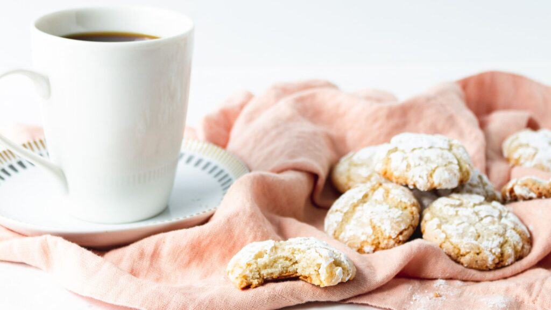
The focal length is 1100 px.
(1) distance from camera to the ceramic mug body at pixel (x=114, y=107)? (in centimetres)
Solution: Approximately 54.6cm.
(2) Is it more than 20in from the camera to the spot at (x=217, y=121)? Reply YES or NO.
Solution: YES.
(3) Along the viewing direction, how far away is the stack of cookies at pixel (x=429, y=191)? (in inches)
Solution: Approximately 23.5in.
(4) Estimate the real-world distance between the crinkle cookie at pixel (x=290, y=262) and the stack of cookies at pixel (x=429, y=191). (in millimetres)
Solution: Approximately 110mm.
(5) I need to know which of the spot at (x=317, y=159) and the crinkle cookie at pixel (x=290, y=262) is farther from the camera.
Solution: The spot at (x=317, y=159).
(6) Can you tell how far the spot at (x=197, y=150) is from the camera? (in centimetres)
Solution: Approximately 66.8cm.
